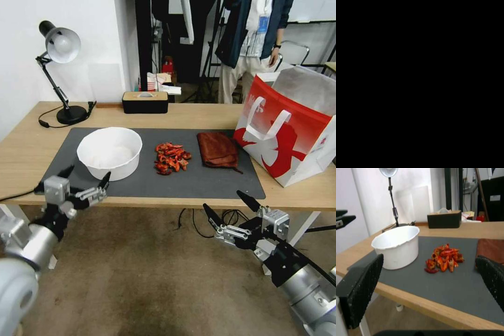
the towel at (501,252) depth:
440 mm
pixel (497,182) depth:
2170 mm
pixel (376,249) depth:
485 mm
pixel (382,283) depth:
451 mm
pixel (449,221) depth:
788 mm
